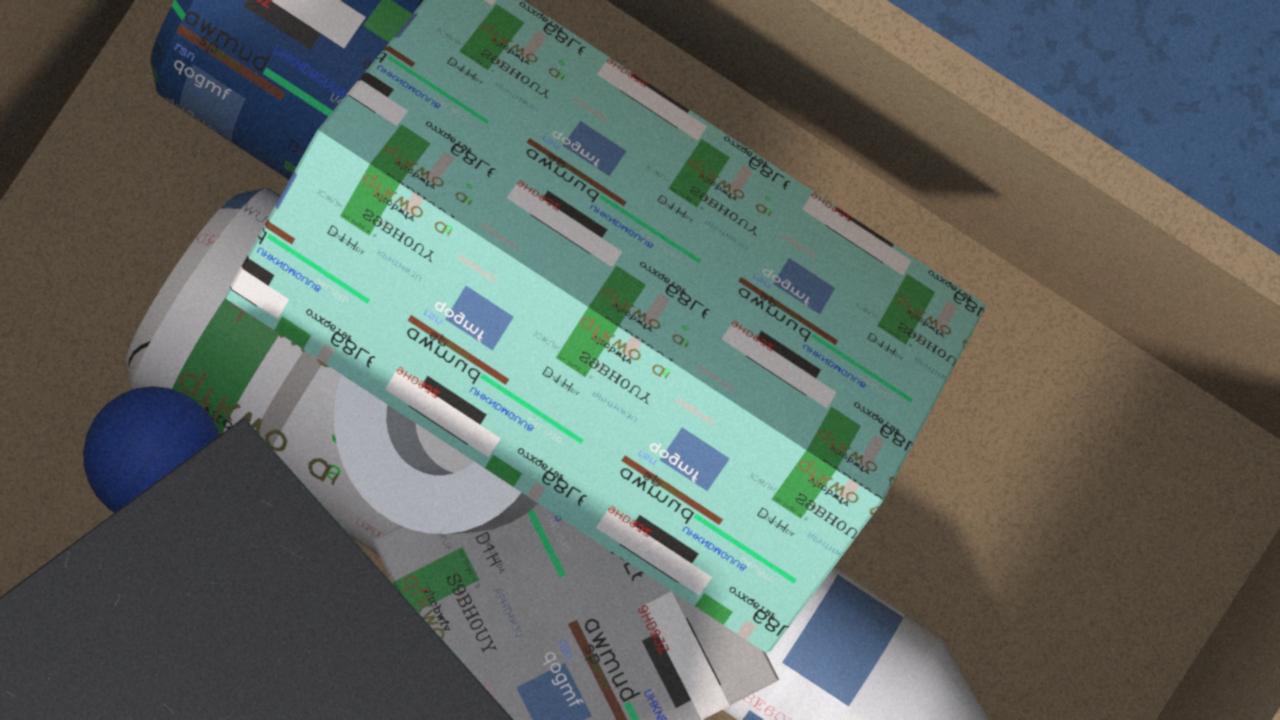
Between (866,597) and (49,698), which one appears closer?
(49,698)

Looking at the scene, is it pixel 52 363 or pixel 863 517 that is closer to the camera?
pixel 863 517

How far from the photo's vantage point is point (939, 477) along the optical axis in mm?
1277

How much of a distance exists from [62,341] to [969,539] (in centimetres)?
28.1

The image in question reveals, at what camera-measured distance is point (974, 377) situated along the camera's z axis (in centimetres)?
127.9

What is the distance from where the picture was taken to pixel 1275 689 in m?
1.08

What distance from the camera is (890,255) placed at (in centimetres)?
113.0

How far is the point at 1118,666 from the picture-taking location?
4.177 feet

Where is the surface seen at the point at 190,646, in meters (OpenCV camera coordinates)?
(-0.111, 0.071, 1.039)

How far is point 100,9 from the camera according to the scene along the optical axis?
1.25m

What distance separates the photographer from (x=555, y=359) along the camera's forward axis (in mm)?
1074

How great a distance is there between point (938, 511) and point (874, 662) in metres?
0.07

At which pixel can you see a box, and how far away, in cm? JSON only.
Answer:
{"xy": [609, 306], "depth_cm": 106.5}

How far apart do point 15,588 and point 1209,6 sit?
0.44m

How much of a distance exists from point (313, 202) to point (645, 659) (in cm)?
17.9

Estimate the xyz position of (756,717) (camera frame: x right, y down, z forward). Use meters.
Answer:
(0.034, 0.104, 1.232)

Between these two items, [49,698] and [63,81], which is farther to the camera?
[63,81]

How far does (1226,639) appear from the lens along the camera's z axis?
4.044ft
